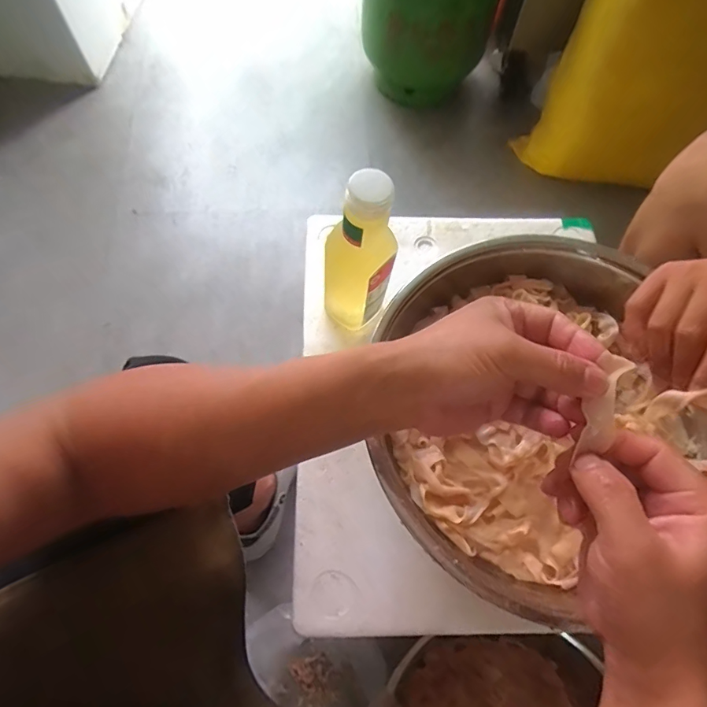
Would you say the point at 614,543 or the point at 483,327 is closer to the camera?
the point at 614,543

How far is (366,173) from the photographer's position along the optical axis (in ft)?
1.255

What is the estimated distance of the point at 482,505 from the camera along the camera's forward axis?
0.417 m

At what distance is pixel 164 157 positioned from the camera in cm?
110.2

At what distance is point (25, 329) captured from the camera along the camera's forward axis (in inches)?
43.30

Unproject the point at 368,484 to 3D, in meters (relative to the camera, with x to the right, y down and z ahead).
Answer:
(0.015, 0.137, 0.476)

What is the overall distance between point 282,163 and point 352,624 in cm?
97.7

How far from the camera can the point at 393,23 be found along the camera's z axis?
100.6cm

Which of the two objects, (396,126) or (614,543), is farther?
(396,126)

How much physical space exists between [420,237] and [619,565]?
1.512ft

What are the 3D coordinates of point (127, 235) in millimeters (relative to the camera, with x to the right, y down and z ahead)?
(-549, -286, 1105)

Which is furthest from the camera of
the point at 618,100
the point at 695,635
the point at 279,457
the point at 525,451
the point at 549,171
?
the point at 549,171

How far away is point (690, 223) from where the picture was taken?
0.513 metres

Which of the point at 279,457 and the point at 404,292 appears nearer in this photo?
the point at 279,457

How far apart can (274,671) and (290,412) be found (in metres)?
0.609

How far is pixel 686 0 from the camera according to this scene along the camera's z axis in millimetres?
730

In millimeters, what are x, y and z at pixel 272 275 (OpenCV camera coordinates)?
(-186, -178, 1037)

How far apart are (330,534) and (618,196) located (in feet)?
3.318

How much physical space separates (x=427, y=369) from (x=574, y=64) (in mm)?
969

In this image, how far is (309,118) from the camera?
3.859 ft

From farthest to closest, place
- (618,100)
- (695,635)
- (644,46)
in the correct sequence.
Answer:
(618,100) > (644,46) > (695,635)

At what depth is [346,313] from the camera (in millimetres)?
542

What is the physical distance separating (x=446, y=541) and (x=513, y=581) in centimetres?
6.5
